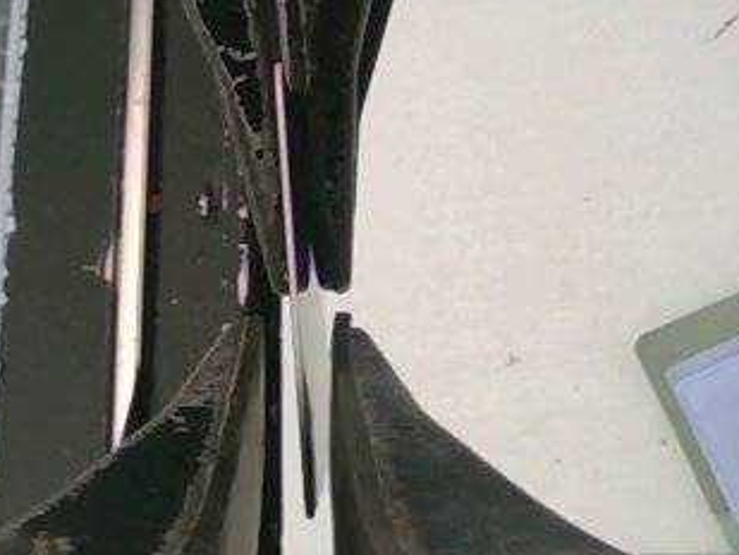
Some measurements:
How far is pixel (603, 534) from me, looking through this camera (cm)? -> 33.1 cm
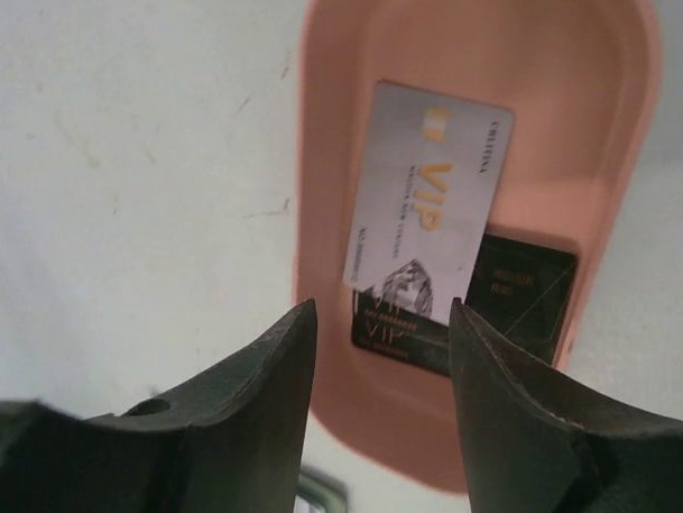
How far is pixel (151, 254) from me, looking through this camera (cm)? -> 29.6 cm
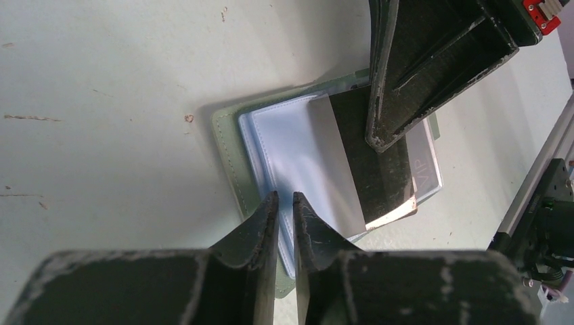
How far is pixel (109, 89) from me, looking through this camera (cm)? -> 12.2 cm
